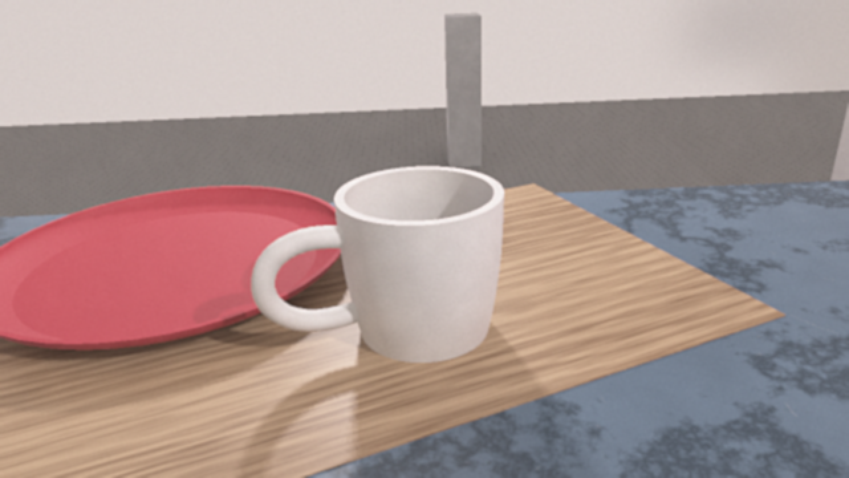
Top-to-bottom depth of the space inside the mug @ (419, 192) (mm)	67
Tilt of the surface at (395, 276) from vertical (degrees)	3
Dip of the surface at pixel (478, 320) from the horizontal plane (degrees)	80
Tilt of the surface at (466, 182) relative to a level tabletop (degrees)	89
